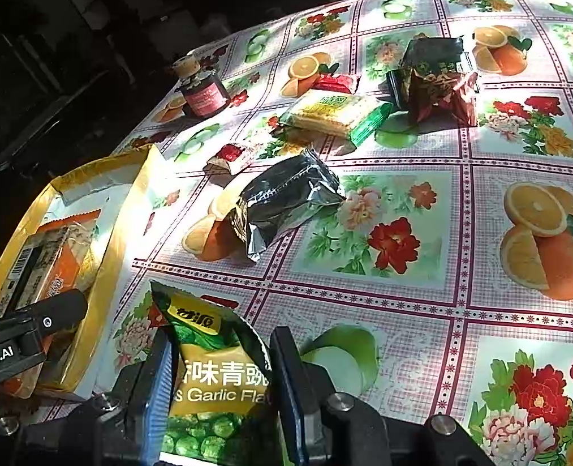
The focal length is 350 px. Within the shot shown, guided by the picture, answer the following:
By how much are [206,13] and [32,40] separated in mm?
1794

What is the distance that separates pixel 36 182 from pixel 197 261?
166.2cm

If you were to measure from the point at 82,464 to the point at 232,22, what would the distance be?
9.014ft

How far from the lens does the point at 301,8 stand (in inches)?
82.11

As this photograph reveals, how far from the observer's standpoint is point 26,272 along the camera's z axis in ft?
0.532

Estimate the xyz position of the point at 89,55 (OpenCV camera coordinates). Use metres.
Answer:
(-1.727, -1.681, 2.535)

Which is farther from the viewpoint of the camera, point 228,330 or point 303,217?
point 303,217

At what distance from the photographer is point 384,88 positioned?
0.344 metres

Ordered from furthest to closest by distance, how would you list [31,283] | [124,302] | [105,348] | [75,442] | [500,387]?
[124,302] → [105,348] → [31,283] → [500,387] → [75,442]

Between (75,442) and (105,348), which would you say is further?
(105,348)

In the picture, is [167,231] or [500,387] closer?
[500,387]

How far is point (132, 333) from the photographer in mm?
233

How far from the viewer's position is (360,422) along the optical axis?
0.071 m

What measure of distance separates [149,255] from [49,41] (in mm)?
3520

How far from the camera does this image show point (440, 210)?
215mm

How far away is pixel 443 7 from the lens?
0.353 meters

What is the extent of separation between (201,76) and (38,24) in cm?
335.3

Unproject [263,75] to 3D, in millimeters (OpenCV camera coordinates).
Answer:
(-25, -226, 466)

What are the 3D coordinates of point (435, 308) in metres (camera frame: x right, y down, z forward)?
(0.082, 0.039, 0.174)

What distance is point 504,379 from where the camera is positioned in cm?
13.3

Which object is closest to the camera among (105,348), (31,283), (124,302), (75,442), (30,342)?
(75,442)

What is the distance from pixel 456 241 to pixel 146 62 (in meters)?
3.067

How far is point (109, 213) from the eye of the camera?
370 millimetres
